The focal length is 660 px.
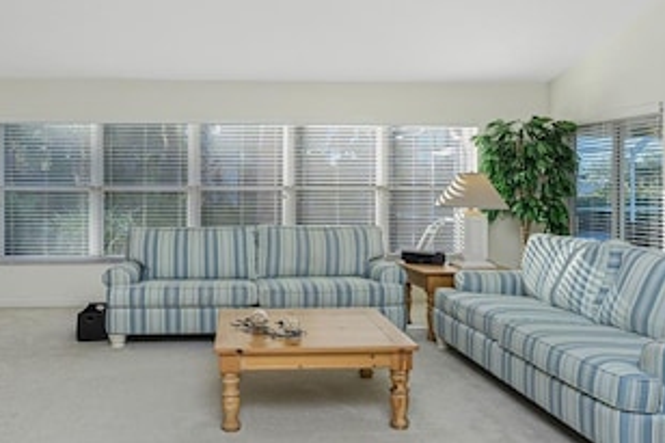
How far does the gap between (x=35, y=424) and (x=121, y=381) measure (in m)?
0.79

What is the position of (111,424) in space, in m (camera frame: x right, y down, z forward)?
(-1.15, 1.04, 3.34)

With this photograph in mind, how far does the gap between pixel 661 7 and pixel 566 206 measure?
2.15m

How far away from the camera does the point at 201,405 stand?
12.1ft

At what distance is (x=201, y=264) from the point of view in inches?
220

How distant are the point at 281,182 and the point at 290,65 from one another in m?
1.25

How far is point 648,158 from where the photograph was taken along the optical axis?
5700mm

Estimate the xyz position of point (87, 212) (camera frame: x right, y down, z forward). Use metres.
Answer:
(-2.53, -0.09, 6.49)

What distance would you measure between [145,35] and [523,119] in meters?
3.98

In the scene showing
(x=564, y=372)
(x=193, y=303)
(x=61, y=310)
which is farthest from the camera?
(x=61, y=310)

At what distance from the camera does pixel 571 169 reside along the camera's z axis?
21.5ft

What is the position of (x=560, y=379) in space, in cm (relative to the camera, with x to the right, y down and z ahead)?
(106, 74, 335)

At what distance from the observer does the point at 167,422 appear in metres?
3.41

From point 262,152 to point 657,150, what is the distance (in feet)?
11.6

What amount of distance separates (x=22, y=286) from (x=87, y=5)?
117 inches

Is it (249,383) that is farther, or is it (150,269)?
(150,269)

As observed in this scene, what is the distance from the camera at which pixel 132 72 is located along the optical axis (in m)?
6.18

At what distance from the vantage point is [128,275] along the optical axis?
5.07 metres

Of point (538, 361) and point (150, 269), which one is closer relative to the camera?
point (538, 361)

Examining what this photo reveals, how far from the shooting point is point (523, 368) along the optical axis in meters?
3.73

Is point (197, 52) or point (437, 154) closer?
point (197, 52)

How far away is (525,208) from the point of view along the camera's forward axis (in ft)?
21.3

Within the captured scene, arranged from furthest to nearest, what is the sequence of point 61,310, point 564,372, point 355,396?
point 61,310, point 355,396, point 564,372
